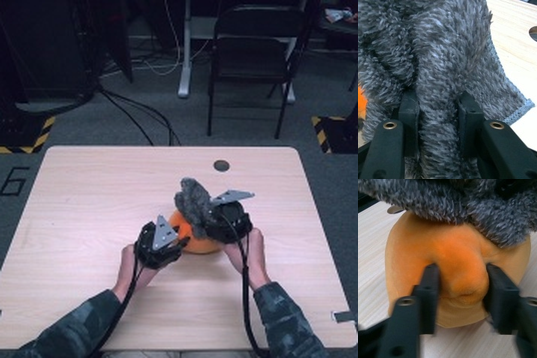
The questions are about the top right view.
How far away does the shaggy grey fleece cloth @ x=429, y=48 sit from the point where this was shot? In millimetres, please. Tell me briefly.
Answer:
78 millimetres, roughly.
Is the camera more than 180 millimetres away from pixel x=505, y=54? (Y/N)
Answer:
Y
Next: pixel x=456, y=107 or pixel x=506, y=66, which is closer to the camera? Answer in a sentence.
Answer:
Pixel x=456, y=107 is closer.
